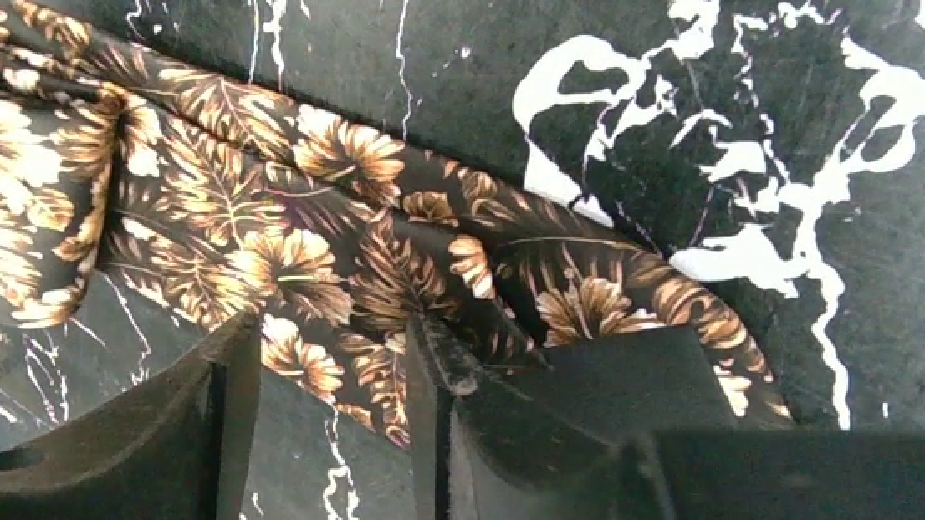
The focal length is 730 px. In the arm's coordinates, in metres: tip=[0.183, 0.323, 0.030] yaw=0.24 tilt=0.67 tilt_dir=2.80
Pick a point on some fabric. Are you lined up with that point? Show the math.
Fabric: pixel (72, 156)
Where the gripper would land if it went straight down: (345, 314)
Error right in the picture ≈ -0.055 m
Error up in the picture ≈ 0.030 m
Picture right, in the arm's axes = (cos(yaw), sin(yaw)) = (cos(0.24), sin(0.24)) = (0.971, 0.238)
Picture up, in the arm's axes = (-sin(yaw), cos(yaw)) = (-0.238, 0.971)
Move = error right * picture right + error up * picture up = -0.055 * (0.971, 0.238) + 0.030 * (-0.238, 0.971) = (-0.061, 0.016) m
Target = tip + move = (0.183, 0.323) + (-0.061, 0.016) = (0.122, 0.339) m
Length of the move = sqrt((-0.061)^2 + 0.016^2) = 0.063 m
Lined up (within 0.02 m)? 0.063 >= 0.02, so no
